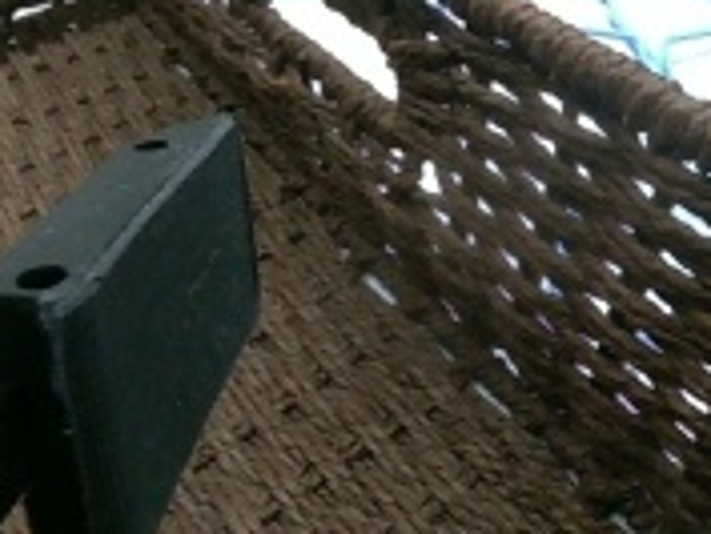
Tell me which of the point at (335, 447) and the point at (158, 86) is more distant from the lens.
point at (158, 86)
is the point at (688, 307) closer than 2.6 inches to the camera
no
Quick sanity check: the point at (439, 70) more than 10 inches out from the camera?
no
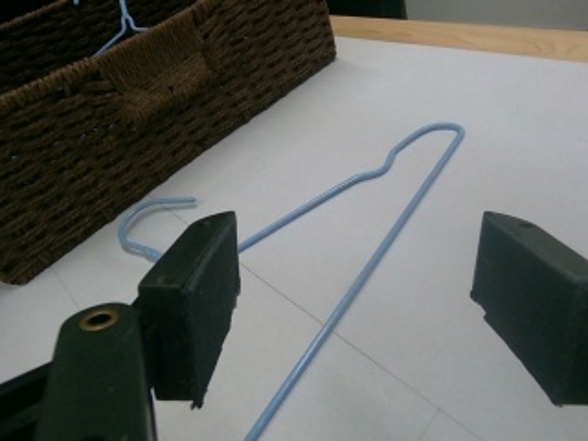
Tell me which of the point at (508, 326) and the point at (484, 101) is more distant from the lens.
point at (484, 101)
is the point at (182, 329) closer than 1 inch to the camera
no
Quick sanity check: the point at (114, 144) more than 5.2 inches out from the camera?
yes
